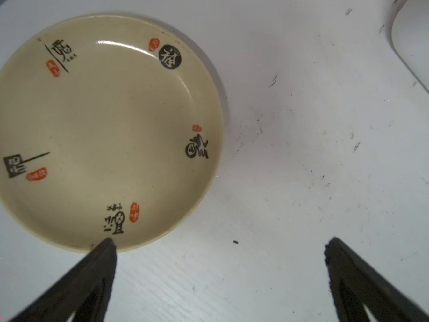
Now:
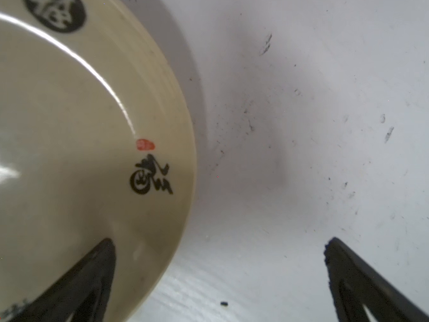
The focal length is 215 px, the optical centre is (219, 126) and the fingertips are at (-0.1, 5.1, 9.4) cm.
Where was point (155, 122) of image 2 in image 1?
[204, 115]
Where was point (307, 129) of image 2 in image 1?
[297, 136]
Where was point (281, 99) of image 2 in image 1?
[281, 115]
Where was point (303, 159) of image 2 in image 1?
[294, 155]
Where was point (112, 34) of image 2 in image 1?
[190, 71]
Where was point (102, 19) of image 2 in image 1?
[187, 62]
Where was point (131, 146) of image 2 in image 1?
[189, 128]
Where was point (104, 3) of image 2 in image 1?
[189, 56]
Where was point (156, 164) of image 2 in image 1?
[201, 140]
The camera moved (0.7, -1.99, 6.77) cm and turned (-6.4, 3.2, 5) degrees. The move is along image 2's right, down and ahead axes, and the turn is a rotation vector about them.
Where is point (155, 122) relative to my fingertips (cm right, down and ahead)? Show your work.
Match in image 1: (204, 115)
Lens distortion: small
Corrected for the turn = (204, 115) rotated by (6.4, -3.2, -5) degrees = (190, 92)
Parallax in x = 190 - 155 = 35 px
Pixels from centre = 190 - 219 = -29 px
Depth = (focal length * move right - pixels from centre * move ahead) / parallax = (215 * 0.7 - (-29) * 6.77) / 35 = (150.5 - (-196.33)) / 35 = 346.83 / 35 = 9.9 cm
Right of the camera = (x - centre x) * depth / focal length = (155 - 219) * 9.9 / 215 = -2.9 cm
Down from the camera = (y - centre y) * depth / focal length = (122 - 126) * 9.9 / 215 = -0.2 cm
From the fingertips = (right, down, depth) - fingertips = (-2.9, -0.2, 9.9) - (-0.1, 5.1, 9.4) = (-2.8, -5.3, 0.5) cm
Is that point where the fingertips would close? no
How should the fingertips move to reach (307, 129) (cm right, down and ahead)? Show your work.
Match in image 1: (297, 136)
Lens distortion: small
Corrected for the turn = (297, 136) rotated by (6.4, -3.2, -5) degrees = (283, 106)
Parallax in x = 283 - 307 = -24 px
Pixels from centre = 283 - 219 = 64 px
Depth = (focal length * move right - pixels from centre * move ahead) / parallax = (215 * 0.7 - 64 * 6.77) / (-24) = (150.5 - 433.28) / (-24) = -282.78 / (-24) = 11.8 cm
Right of the camera = (x - centre x) * depth / focal length = (307 - 219) * 11.8 / 215 = 4.8 cm
Down from the camera = (y - centre y) * depth / focal length = (129 - 126) * 11.8 / 215 = 0.2 cm
From the fingertips = (right, down, depth) - fingertips = (4.8, 0.2, 11.8) - (-0.1, 5.1, 9.4) = (4.9, -4.9, 2.4) cm
Is that point where the fingertips would close? no
